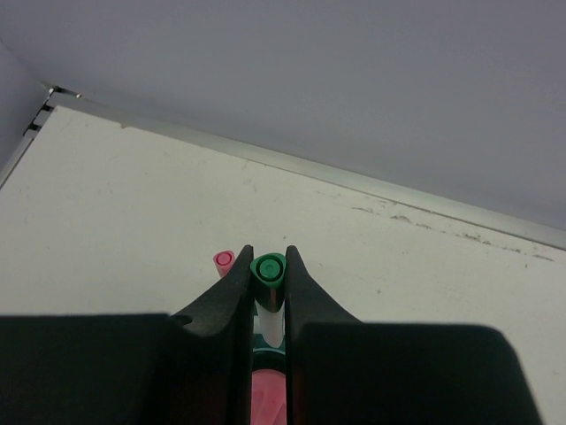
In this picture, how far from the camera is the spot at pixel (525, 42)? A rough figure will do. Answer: It's about 204mm away.
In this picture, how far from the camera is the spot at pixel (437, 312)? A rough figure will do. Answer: It's about 325mm away.
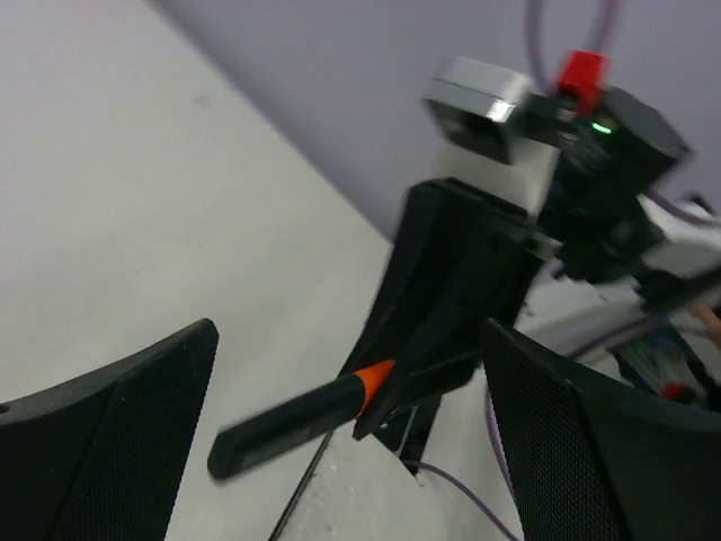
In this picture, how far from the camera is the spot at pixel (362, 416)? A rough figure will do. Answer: It's about 209mm away.
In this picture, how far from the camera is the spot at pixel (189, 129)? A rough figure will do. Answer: It's about 620mm away.
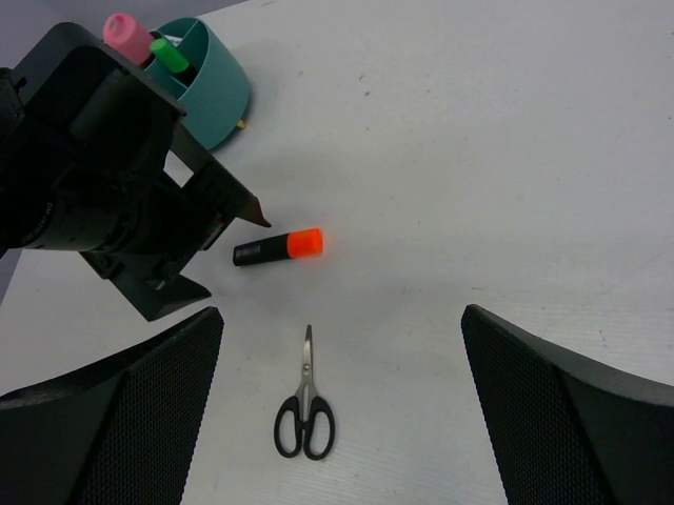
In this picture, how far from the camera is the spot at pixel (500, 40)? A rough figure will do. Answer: It's about 411mm away.
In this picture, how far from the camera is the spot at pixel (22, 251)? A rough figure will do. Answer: It's about 652mm away.
